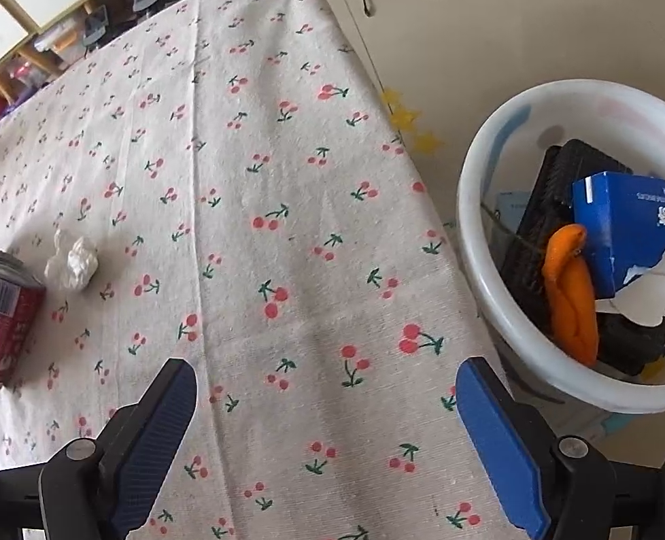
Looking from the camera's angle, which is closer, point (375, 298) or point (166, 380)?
point (166, 380)

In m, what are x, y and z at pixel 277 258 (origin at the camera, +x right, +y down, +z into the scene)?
(-0.026, -0.005, 0.196)

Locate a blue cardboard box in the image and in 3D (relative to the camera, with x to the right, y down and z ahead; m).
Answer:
[658, 226], at (0.169, -0.021, 0.168)

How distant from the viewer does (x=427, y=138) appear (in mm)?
577

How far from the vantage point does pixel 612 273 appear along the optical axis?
173 millimetres

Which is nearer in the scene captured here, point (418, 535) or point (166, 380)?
point (166, 380)

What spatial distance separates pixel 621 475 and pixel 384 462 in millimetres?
103

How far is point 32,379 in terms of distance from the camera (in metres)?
0.217

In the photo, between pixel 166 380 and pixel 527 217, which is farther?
pixel 527 217

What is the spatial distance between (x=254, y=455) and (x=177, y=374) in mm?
79

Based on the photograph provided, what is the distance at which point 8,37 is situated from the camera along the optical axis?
82.2 centimetres

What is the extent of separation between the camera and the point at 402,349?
0.553 ft

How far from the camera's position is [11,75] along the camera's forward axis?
3.337ft

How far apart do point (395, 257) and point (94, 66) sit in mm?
362

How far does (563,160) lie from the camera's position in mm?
214

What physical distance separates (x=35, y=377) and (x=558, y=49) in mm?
816

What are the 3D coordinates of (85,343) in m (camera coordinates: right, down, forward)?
(-0.145, 0.044, 0.213)

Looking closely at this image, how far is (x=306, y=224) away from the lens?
200mm
